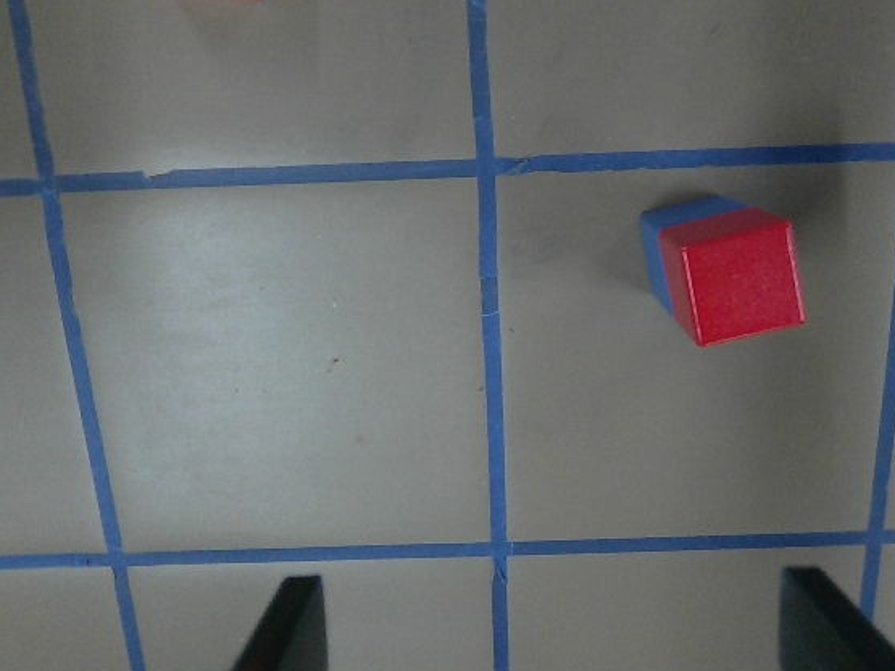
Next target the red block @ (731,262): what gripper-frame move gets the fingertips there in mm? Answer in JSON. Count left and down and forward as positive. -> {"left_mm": -93, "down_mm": -63, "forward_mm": 178}
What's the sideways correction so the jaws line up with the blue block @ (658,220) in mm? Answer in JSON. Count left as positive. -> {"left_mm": -75}
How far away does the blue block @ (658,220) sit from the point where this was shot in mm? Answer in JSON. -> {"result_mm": 393}
